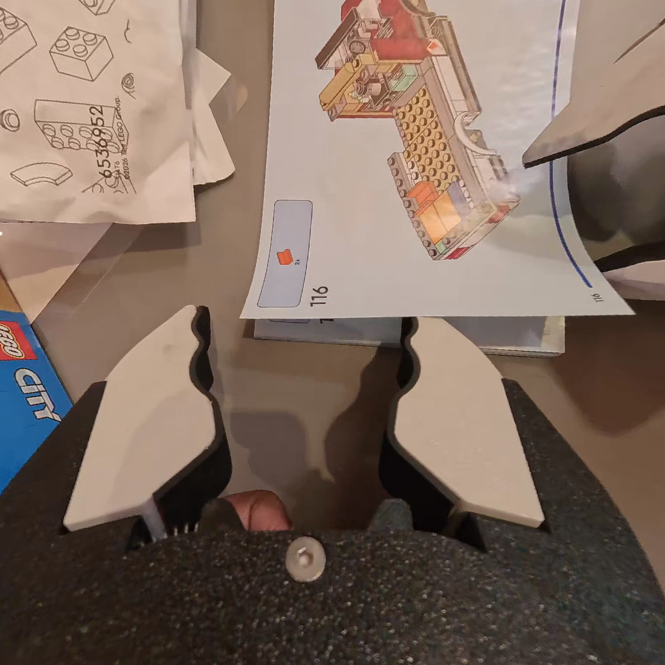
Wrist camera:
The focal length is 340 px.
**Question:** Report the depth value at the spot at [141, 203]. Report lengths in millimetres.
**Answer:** 130

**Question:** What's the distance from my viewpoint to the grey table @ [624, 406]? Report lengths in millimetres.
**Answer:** 148

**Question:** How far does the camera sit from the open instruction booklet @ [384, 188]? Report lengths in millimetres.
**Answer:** 149

